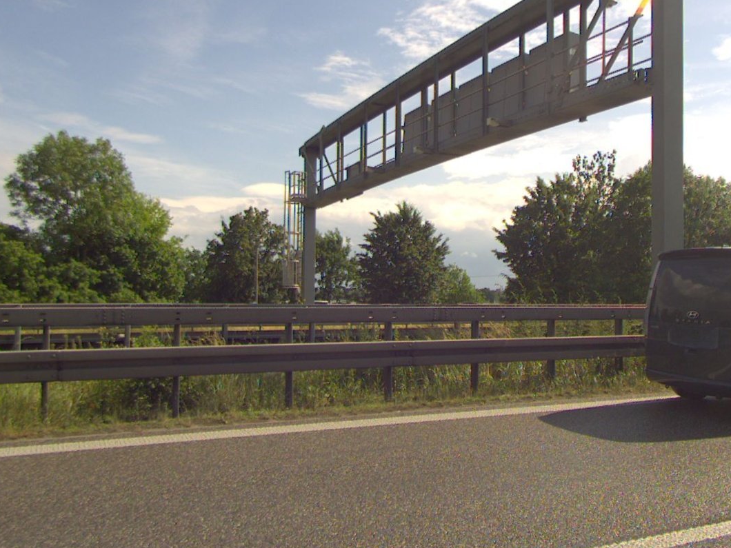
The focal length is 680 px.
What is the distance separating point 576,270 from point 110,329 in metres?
34.6

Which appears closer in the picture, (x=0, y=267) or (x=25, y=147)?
(x=0, y=267)

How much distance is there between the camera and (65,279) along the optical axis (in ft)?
99.3

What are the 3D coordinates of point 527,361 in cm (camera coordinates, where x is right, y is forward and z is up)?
(248, 1023, -128)

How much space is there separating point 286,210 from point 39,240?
512 inches

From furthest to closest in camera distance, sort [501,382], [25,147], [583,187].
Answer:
[583,187], [25,147], [501,382]

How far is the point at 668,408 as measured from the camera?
7683 millimetres

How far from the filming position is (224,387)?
8.29 metres

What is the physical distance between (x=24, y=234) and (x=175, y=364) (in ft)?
86.6

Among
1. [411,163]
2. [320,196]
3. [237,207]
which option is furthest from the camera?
[237,207]

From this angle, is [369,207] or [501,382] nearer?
[501,382]

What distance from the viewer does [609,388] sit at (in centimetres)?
937

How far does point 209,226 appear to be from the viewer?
46.5 meters

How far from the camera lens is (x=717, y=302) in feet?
23.2

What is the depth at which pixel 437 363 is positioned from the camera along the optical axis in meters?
10.1

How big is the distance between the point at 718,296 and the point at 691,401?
1.81m

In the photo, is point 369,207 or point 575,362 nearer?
point 575,362

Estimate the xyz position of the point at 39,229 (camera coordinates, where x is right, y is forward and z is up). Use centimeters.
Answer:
(-1437, 3071, 187)

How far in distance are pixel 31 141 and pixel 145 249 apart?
695 cm

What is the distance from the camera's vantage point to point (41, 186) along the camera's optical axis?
1318 inches

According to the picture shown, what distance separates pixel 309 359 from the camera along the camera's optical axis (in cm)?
792

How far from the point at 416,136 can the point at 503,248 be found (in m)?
21.3

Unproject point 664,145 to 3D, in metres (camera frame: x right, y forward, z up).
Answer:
(5.40, 12.04, 2.23)
